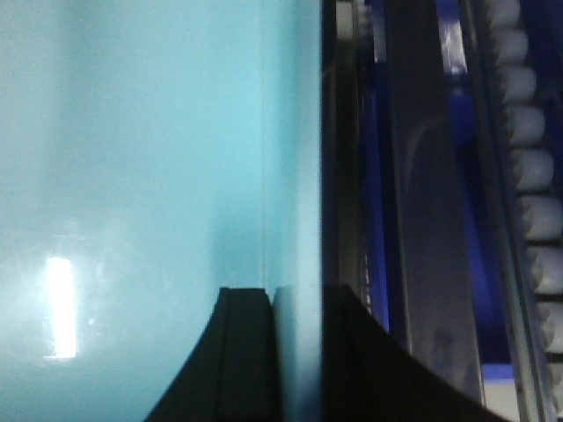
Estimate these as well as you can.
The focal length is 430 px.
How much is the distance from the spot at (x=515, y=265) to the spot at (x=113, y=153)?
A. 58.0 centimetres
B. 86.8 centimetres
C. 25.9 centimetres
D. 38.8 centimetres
C
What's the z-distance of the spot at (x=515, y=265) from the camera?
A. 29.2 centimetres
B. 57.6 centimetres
A
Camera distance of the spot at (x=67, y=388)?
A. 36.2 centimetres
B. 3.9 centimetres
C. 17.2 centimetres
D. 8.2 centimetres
C
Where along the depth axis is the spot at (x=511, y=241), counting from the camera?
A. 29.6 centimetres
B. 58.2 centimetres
A
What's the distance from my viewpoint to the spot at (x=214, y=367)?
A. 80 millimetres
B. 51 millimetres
A
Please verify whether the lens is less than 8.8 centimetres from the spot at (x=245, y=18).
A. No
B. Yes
A
